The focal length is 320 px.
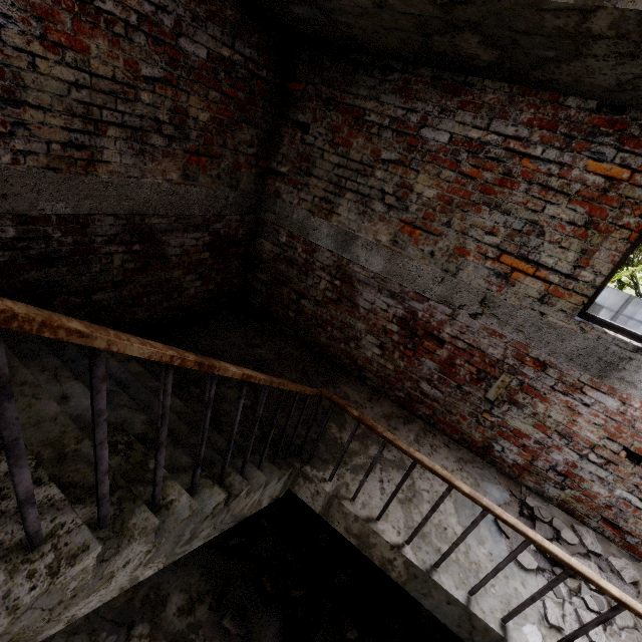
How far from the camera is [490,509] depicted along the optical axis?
2049mm

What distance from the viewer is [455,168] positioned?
117 inches

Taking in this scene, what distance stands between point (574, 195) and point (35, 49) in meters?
3.94

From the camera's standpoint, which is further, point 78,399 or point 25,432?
point 78,399

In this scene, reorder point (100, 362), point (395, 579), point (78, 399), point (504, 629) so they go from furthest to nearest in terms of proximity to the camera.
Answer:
1. point (395, 579)
2. point (504, 629)
3. point (78, 399)
4. point (100, 362)

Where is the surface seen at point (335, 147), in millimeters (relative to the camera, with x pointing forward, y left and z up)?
(3537, -160, 1907)

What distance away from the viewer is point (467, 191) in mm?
2979

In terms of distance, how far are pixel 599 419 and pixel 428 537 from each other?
6.16 ft

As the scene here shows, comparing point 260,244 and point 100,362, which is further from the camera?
point 260,244

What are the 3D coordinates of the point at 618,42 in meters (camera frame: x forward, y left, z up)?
(1.62, -1.50, 1.40)

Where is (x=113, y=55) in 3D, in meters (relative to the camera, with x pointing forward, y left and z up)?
(2.33, 1.51, 1.93)

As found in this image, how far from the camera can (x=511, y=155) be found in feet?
9.00

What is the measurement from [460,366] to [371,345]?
1.03 metres

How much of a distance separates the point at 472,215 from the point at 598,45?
4.56 feet

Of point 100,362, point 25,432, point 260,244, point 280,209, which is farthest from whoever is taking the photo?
point 260,244

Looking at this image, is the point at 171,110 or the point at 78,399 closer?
the point at 78,399

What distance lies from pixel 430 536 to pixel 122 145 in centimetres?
410

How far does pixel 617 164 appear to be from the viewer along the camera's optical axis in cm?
242

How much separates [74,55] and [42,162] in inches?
29.3

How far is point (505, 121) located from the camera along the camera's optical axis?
271 cm

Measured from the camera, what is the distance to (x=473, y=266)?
10.2 feet

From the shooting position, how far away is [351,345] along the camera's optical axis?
411cm

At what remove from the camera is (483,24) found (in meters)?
1.88
